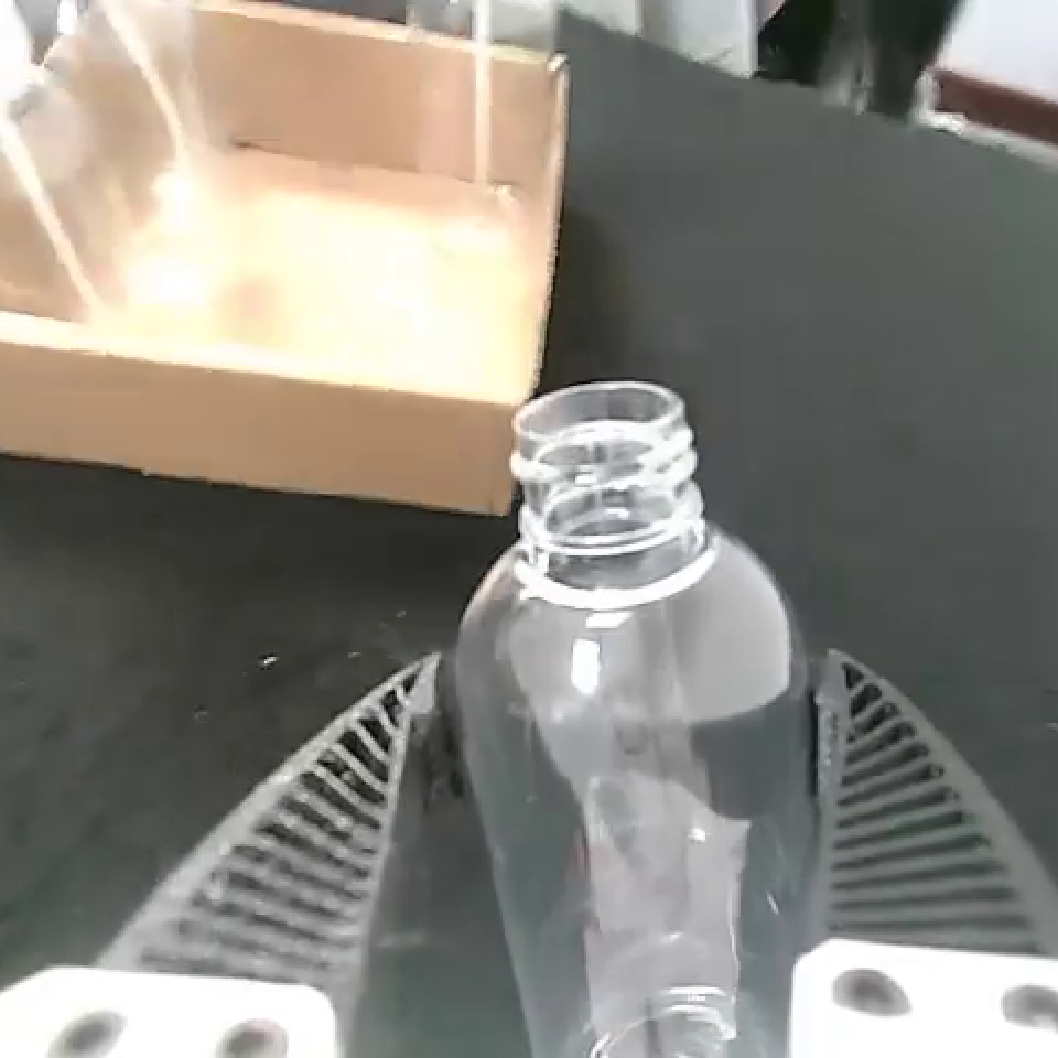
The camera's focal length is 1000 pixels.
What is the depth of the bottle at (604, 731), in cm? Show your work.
Real span: about 4.1 cm
Edges: (463, 752), (807, 703)
Span in pixels = sqrt((807 - 463)^2 + (752 - 703)^2) = 347 px
Depth = focal length * real span / span in pixels = 1000 * 4.1 / 347 = 11.8 cm
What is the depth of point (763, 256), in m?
0.332
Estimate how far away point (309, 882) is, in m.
0.090
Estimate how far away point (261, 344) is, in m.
0.299
